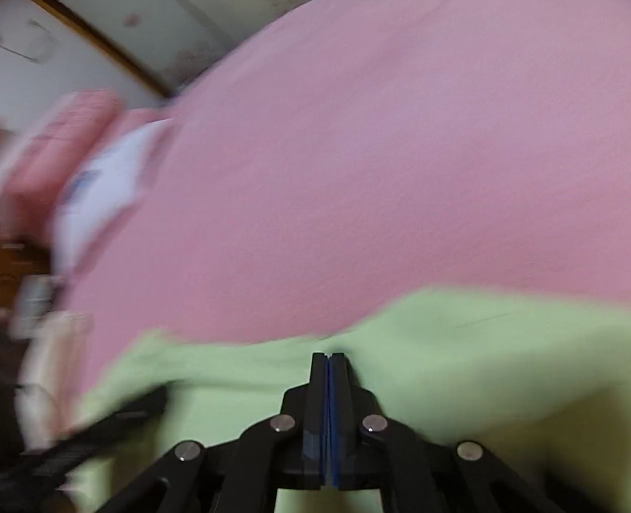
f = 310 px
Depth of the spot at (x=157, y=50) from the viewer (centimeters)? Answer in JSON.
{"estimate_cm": 146.5}
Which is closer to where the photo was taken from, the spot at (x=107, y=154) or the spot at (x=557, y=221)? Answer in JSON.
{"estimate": "spot at (x=557, y=221)"}
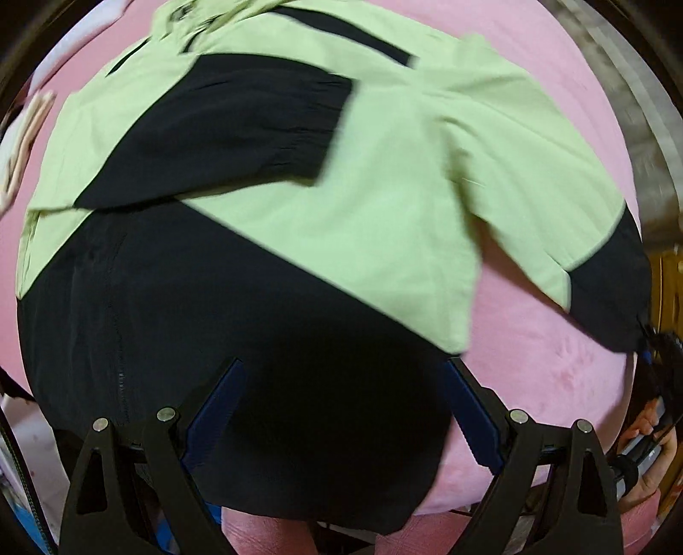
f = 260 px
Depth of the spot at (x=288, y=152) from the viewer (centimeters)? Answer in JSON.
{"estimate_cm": 16.8}
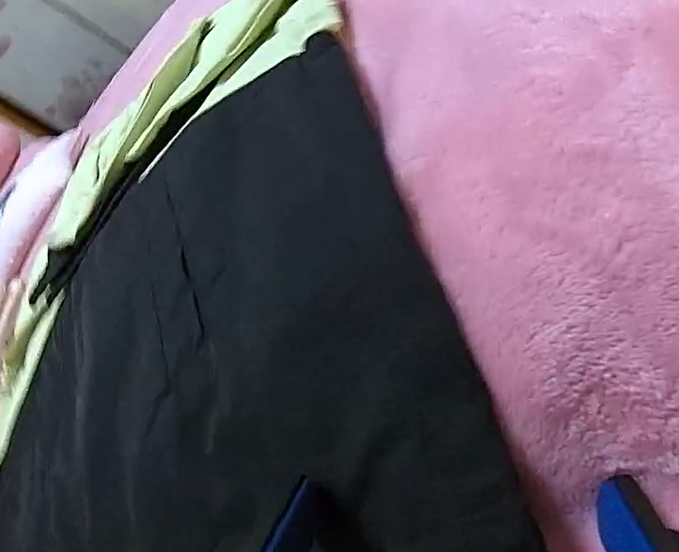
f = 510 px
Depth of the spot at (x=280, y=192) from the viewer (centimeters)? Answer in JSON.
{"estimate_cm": 15.8}
